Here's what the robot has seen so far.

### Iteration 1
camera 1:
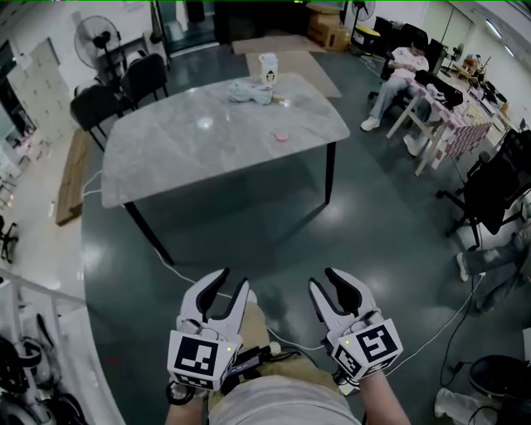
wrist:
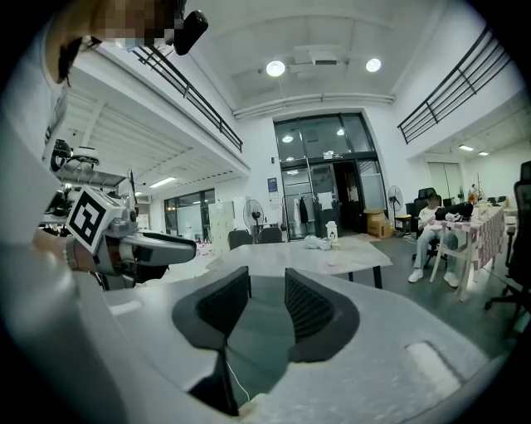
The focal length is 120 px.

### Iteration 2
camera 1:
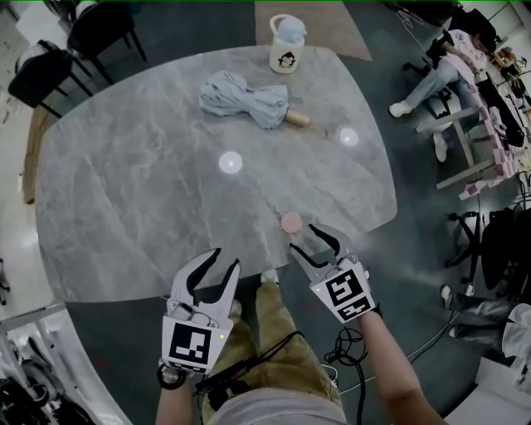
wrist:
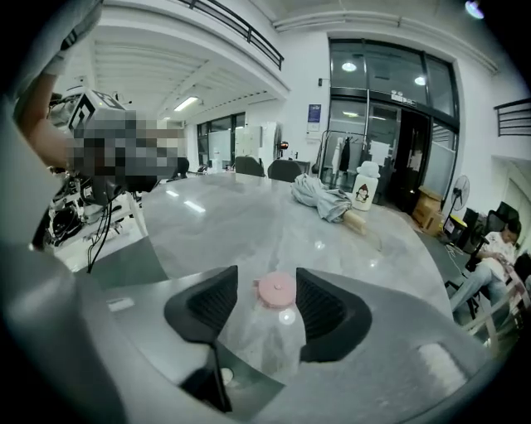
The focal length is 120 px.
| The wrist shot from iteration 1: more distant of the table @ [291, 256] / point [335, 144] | point [335, 144] |
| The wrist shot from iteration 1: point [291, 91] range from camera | 328 cm |
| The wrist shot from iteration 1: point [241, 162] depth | 345 cm |
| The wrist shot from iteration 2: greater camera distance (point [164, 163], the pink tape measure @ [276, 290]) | the pink tape measure @ [276, 290] |
